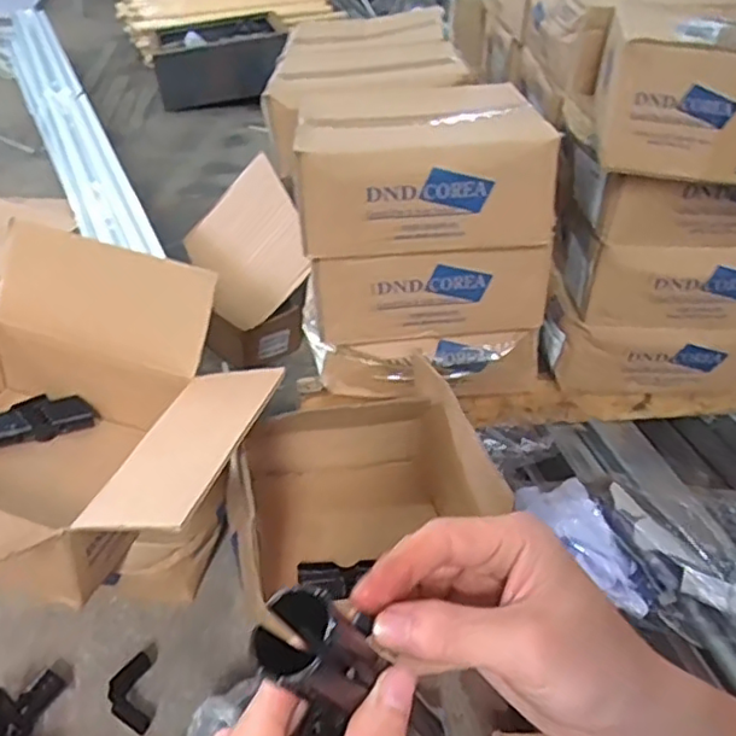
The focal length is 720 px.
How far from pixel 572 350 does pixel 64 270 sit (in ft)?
2.320

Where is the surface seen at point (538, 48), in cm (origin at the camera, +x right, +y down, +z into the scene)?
(27.9, -52.2, 117.2)

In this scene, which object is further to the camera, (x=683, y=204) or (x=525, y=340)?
(x=525, y=340)

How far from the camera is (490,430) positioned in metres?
1.060

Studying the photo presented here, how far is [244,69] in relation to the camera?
2190 millimetres

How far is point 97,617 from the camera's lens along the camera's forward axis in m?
0.927

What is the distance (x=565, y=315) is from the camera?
1.045 metres

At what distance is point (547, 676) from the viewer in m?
0.281

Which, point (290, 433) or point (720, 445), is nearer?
point (290, 433)

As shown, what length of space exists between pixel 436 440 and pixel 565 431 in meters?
0.236

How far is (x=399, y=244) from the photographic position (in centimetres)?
88.3

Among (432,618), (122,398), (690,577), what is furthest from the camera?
(122,398)

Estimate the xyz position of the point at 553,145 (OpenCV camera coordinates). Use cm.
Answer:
(20.8, -25.1, 80.7)

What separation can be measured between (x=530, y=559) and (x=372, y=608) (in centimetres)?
7.1

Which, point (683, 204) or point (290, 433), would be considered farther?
point (290, 433)

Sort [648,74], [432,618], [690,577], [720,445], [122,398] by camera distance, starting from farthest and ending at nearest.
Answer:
1. [720,445]
2. [122,398]
3. [690,577]
4. [648,74]
5. [432,618]

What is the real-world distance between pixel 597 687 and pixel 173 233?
1593 millimetres

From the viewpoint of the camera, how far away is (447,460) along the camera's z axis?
101.7 cm

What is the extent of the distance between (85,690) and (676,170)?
0.910m

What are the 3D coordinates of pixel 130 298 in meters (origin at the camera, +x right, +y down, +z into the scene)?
(-0.300, -0.088, 0.907)

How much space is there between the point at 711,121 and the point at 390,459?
1.923 ft

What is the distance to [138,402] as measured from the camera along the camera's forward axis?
3.192 feet

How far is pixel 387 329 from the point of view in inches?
37.77
